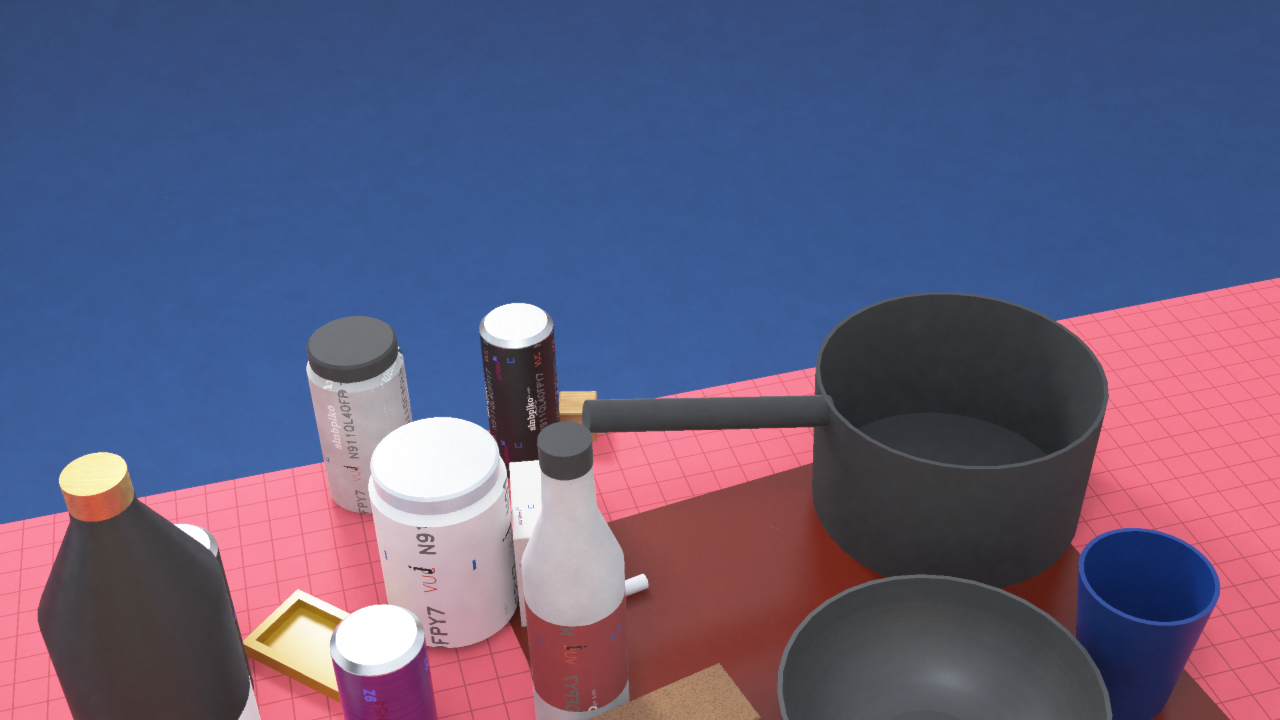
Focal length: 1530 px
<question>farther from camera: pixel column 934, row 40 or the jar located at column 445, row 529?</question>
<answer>pixel column 934, row 40</answer>
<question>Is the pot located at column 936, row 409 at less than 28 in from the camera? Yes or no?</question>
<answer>no</answer>
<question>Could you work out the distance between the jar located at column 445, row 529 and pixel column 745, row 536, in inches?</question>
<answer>9.8 in</answer>
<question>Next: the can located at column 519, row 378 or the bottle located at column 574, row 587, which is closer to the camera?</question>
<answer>the bottle</answer>
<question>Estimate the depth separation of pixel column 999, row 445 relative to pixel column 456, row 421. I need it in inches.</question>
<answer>6.7 in</answer>
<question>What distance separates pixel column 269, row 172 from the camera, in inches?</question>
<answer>123.5 in</answer>
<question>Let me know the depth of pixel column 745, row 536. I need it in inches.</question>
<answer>43.4 in</answer>
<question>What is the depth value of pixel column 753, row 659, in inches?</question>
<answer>39.8 in</answer>
